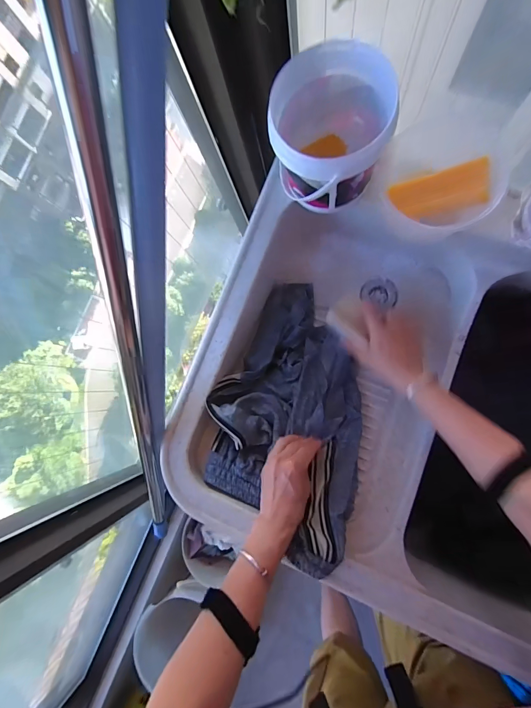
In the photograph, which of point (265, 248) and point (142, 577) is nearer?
point (265, 248)

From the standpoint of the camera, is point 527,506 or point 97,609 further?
point 97,609

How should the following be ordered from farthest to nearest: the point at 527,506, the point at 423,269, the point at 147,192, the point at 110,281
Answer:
the point at 423,269 > the point at 527,506 > the point at 110,281 > the point at 147,192

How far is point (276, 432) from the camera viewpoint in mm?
521

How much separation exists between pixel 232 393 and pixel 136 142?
0.369 meters

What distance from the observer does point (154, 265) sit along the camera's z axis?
0.294m

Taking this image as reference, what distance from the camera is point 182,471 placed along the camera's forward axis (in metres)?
0.506

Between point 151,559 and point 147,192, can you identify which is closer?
point 147,192

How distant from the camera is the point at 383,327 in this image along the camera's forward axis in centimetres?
51.3

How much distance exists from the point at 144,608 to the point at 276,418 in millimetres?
888

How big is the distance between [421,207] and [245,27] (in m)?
0.300

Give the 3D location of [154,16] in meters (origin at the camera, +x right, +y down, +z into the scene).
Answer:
(-0.060, -0.181, 0.183)

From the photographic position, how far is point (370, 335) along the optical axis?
1.681 feet

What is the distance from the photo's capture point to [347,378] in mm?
556

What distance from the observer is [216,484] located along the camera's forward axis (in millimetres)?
505

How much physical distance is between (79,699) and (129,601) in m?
0.265

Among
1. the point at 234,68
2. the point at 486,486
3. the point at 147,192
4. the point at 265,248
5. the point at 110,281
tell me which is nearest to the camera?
the point at 147,192

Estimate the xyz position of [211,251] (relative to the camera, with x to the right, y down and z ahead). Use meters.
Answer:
(-0.139, -0.262, 0.875)

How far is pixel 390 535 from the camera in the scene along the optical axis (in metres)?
0.481

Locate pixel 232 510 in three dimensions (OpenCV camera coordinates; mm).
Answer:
(-47, 228, 496)

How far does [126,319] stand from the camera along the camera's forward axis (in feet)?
1.067

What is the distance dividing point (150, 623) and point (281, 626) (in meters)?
0.444

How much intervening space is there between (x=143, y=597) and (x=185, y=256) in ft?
3.229
